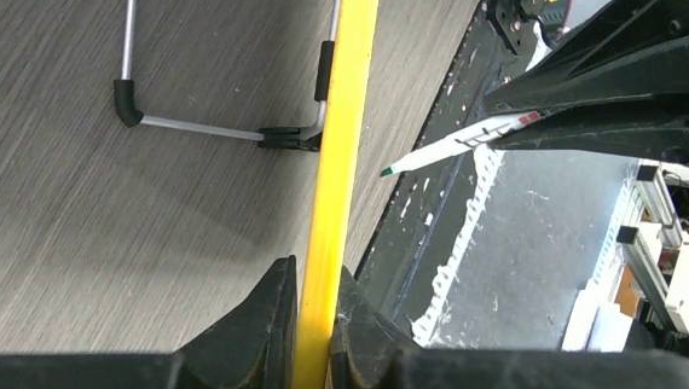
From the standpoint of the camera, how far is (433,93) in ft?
1.57

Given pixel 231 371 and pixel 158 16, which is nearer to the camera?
pixel 231 371

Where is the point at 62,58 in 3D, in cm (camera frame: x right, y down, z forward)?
(-14.4, -6.9, 25.9)

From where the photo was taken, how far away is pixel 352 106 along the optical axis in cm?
9.3

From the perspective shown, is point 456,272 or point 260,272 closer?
point 260,272

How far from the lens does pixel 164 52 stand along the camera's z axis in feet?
0.97

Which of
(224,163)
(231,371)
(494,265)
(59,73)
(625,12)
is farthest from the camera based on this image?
(494,265)

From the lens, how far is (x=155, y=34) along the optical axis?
0.29 metres

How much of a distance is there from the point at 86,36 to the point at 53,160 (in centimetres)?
6.6

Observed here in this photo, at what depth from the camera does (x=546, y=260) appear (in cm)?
67.9

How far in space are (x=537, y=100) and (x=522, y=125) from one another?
16 millimetres

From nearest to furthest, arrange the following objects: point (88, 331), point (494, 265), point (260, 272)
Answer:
point (88, 331)
point (260, 272)
point (494, 265)

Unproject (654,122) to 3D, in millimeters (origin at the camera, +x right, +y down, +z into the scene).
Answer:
(120, -28, 209)

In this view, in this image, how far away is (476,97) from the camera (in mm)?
529

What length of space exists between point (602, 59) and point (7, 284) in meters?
0.30

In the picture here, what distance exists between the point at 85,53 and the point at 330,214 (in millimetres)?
231

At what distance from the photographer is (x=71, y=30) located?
0.26 metres

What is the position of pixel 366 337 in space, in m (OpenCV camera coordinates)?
(0.004, 0.025, 0.089)

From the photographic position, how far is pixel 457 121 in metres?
0.51

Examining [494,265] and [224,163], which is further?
[494,265]

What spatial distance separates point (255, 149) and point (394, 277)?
189mm

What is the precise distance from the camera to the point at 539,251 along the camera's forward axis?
2.169 ft
